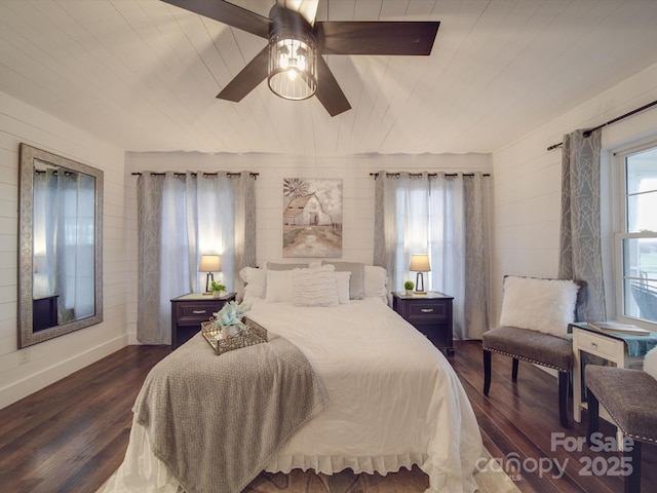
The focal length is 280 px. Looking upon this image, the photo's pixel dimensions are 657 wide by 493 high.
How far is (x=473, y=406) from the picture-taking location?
2250 mm

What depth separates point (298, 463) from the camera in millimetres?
1525

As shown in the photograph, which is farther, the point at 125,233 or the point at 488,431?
the point at 125,233

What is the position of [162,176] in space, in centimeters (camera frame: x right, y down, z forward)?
(-212, -90, 363)

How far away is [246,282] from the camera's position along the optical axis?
342cm

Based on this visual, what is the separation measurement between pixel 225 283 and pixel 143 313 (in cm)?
107

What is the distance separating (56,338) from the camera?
2.72 m

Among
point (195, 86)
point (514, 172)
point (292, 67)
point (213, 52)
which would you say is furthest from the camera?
point (514, 172)

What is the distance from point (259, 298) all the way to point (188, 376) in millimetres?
1747

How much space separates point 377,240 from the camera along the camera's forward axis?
3684 millimetres

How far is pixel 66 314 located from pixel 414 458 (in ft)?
11.0

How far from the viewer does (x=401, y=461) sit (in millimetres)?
1534

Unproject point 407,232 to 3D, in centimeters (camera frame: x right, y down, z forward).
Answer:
(102, -18, 369)

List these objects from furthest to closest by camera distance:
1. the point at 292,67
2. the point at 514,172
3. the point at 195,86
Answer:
1. the point at 514,172
2. the point at 195,86
3. the point at 292,67

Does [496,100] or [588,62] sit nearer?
[588,62]

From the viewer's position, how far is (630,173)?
7.40ft

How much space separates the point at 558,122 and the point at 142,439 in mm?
4008

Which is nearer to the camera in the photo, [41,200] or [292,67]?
[292,67]

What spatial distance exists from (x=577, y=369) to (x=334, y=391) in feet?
6.00

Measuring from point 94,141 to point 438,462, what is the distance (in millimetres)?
4265

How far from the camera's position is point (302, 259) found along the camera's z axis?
3.72m

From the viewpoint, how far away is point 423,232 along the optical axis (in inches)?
146

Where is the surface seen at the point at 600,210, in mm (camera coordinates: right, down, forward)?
(2226, -299, 2322)
